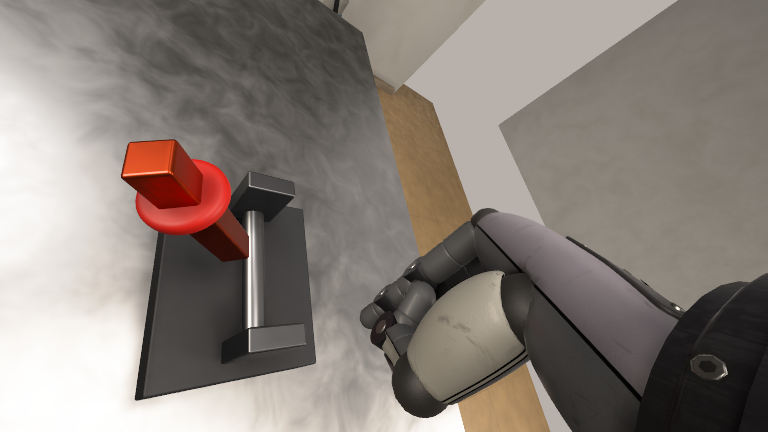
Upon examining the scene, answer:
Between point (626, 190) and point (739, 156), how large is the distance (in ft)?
3.24

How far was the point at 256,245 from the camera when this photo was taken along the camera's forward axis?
0.28 metres

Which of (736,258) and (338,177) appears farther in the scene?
(736,258)

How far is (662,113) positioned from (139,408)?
522.3cm

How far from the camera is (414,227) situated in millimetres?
2141

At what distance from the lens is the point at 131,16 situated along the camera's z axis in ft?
1.34

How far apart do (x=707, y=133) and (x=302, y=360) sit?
4.97 m

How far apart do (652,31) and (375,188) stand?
537.2cm

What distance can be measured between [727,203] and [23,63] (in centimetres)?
496.5

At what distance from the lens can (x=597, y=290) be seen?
0.06 meters

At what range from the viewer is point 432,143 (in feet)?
9.88

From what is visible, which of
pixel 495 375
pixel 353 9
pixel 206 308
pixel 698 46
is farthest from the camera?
pixel 698 46

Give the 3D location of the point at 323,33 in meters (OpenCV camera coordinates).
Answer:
(-0.154, -0.465, 0.749)

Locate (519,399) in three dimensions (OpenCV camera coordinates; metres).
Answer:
(0.956, 1.295, 2.074)

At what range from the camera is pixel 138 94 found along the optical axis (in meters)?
0.37

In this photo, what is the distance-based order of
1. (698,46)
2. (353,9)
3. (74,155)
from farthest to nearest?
1. (698,46)
2. (353,9)
3. (74,155)

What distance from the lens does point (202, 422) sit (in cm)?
27.3

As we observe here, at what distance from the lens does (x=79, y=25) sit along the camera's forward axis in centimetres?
35.6

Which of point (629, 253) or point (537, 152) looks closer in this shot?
point (629, 253)

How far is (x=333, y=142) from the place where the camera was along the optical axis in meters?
0.58

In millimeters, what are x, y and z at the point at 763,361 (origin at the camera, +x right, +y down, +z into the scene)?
(41, 16, 31)

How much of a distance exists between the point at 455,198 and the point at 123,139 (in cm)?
266.1

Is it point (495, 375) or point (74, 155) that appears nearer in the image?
point (495, 375)
